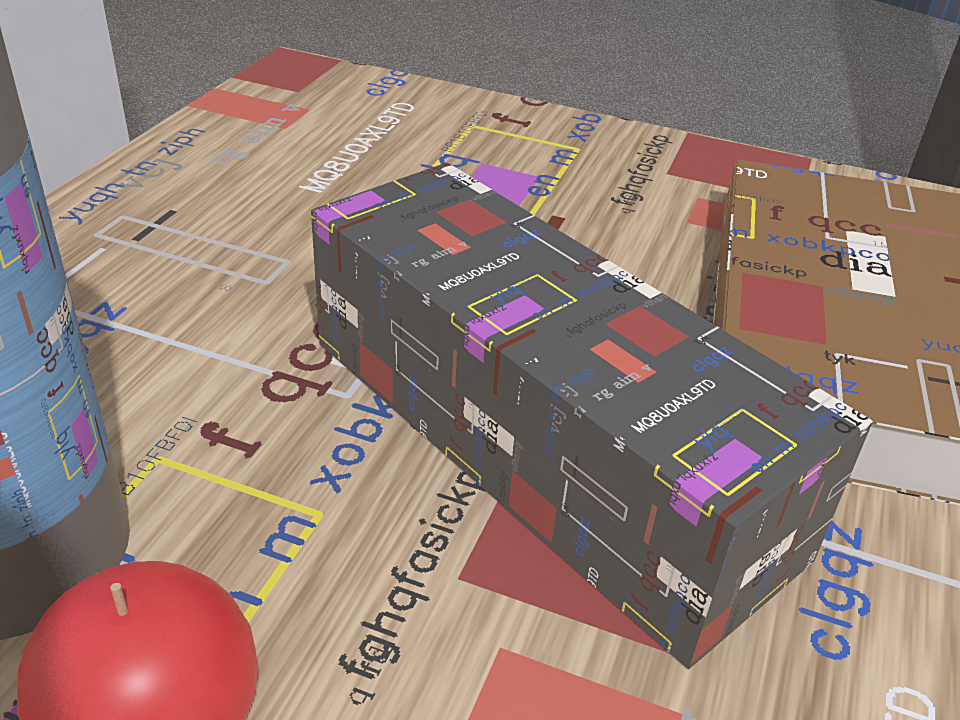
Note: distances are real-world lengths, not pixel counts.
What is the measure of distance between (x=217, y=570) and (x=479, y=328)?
0.123 meters

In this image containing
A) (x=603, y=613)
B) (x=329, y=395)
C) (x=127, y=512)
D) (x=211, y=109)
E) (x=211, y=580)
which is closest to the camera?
(x=211, y=580)

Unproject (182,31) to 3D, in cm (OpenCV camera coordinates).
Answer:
(-92.6, -102.2, 298.8)

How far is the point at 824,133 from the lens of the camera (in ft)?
8.705

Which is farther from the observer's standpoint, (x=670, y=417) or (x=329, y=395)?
(x=329, y=395)

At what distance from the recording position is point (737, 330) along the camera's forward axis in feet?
1.311

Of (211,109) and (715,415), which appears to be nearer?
(715,415)

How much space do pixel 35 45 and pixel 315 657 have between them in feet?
1.887

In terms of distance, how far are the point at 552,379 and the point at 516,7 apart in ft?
10.672

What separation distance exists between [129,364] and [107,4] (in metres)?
3.147

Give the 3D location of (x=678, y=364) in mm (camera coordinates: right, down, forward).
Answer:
(66, 2, 319)

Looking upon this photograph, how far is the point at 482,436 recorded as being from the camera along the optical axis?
0.351 m

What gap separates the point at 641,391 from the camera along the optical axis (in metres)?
0.308

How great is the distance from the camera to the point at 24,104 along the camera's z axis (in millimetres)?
702

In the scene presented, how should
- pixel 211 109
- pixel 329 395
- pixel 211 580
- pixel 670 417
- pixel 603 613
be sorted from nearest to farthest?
pixel 211 580
pixel 670 417
pixel 603 613
pixel 329 395
pixel 211 109

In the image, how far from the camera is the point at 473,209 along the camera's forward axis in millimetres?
392

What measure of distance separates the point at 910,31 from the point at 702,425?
11.682ft

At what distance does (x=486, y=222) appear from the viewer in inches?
15.13

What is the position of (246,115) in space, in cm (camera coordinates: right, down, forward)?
(-14.8, -15.5, 60.7)

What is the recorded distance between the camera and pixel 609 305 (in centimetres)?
34.4

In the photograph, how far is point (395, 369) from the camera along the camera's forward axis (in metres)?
0.383

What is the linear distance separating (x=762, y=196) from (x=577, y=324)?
8.08 inches
